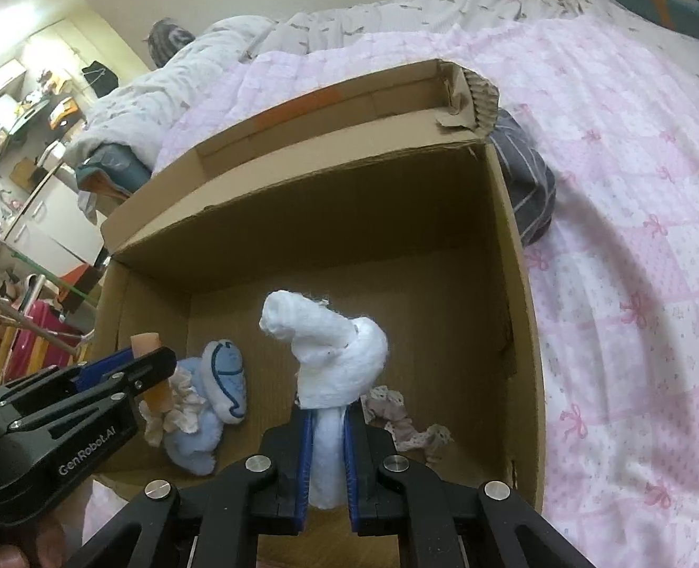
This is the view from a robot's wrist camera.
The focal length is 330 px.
Operator: What depth would a depth sensor at the camera report for the white roll at (333, 345) in cm? Roughly is fine.
Robot: 10
Operator: Check whether the spot at pixel (197, 60) lies at a greater depth than the spot at pixel (523, 141).
Robot: Yep.
Operator: What is the depth value of the spot at pixel (376, 463) in cm? Roughly is fine.
Robot: 8
Operator: From where the camera sits, does the spot at pixel (99, 93) lie nearer than the spot at pixel (425, 379)?
Robot: Nope.
